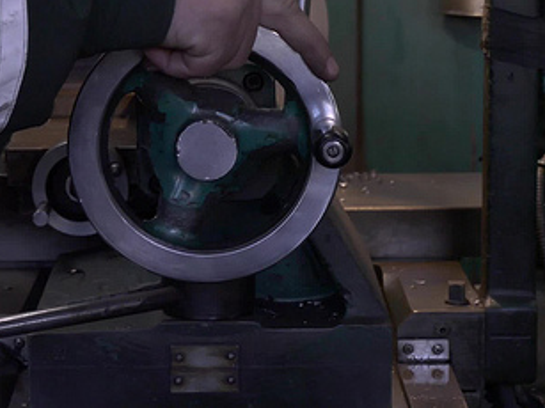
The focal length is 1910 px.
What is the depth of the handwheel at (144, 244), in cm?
143.0
